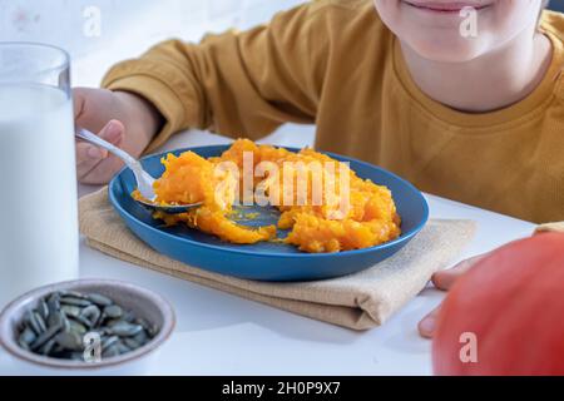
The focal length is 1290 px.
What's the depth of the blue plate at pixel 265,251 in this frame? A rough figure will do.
82 centimetres
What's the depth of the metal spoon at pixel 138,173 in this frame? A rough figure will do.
90 centimetres
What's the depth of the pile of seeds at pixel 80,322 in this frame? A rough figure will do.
69 centimetres
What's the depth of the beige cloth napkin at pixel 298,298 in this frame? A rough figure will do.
79 centimetres
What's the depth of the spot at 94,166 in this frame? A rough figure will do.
97 centimetres
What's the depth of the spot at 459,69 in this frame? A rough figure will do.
109 centimetres
